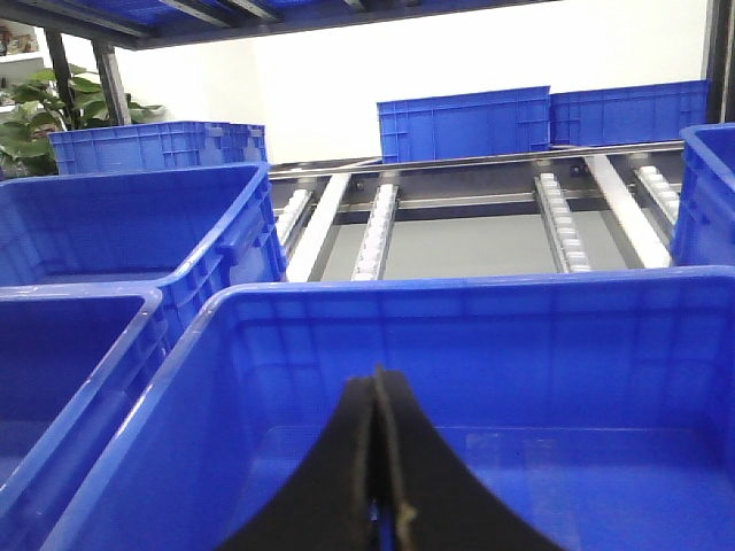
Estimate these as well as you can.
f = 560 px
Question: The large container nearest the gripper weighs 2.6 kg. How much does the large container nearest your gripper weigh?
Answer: It weighs 2.6 kg.

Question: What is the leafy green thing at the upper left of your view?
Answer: It looks like a plant with broad green leaves.

Question: Where along the depth axis is pixel <299, 497>, counting from the camera (centimeters)? Format: JSON
Answer: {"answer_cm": 7.2}

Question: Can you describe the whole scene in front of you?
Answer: Several blue plastic crates sit close by, and the one in front looks empty. Behind them is a rack with sloping roller tracks and more blue crates, against a pale wall. Green leaves show at the upper left, and a dark gripper reaches in from the bottom.

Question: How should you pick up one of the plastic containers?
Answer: Grip it firmly by the rim and lift it straight up, keeping it level.

